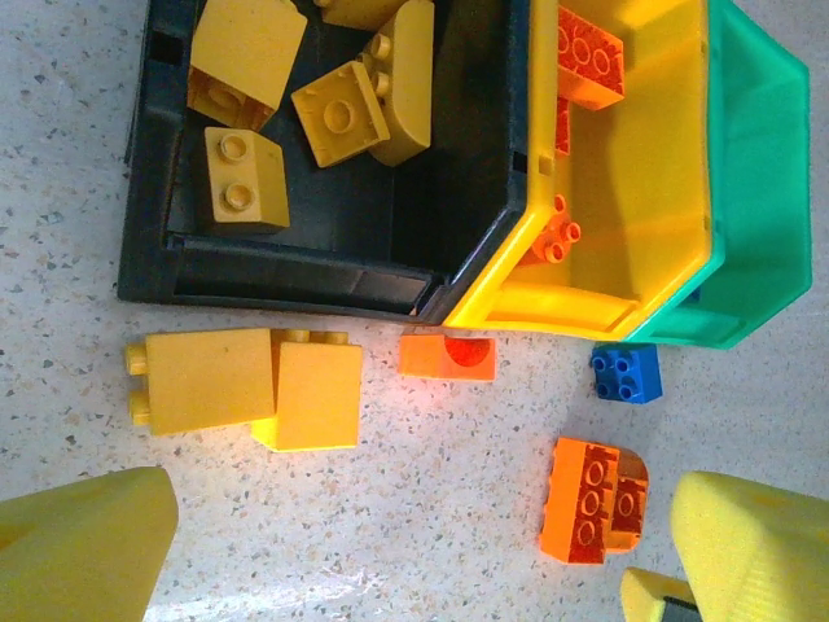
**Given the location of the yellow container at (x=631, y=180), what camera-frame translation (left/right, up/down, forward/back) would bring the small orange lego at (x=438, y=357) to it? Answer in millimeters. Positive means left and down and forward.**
-106, -89, 56

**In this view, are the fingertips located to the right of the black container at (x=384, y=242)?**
Yes.

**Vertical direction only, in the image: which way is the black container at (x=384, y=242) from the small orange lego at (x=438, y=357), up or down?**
up

